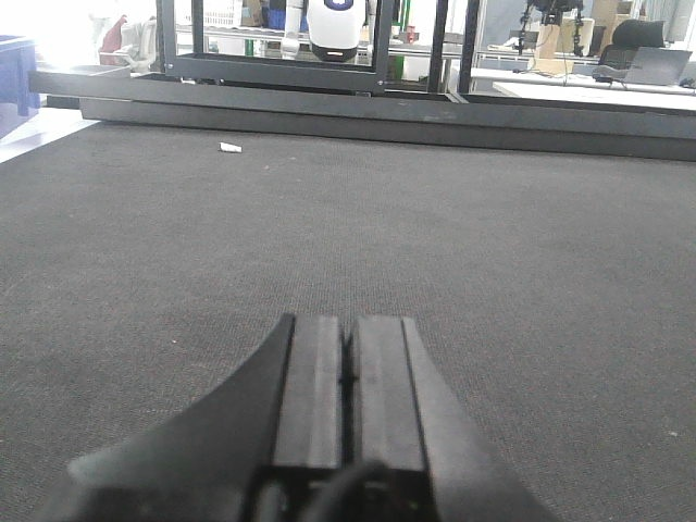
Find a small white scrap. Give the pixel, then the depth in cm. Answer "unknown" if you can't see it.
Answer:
column 230, row 147, 83.0 centimetres
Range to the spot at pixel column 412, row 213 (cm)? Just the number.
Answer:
62.3
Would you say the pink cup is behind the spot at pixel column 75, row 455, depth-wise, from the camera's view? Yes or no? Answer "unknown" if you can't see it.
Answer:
unknown
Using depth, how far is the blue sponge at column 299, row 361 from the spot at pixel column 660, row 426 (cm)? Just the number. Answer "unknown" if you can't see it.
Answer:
unknown
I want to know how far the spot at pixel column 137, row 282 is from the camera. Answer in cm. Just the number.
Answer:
42.6
